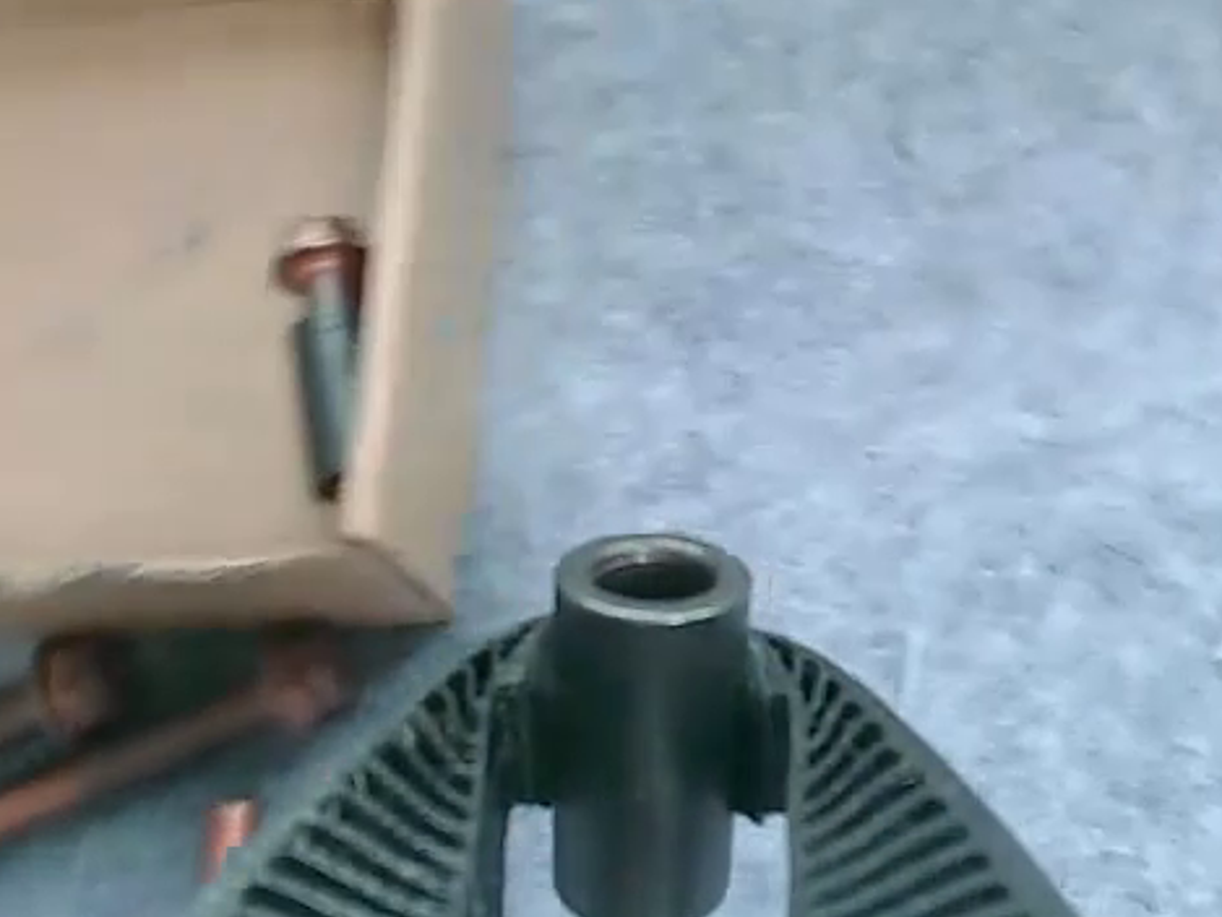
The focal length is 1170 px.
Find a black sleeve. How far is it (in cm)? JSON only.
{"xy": [644, 777], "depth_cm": 11.0}
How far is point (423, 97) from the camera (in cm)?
20.5
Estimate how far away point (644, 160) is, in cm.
26.0
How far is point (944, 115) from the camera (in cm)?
25.9
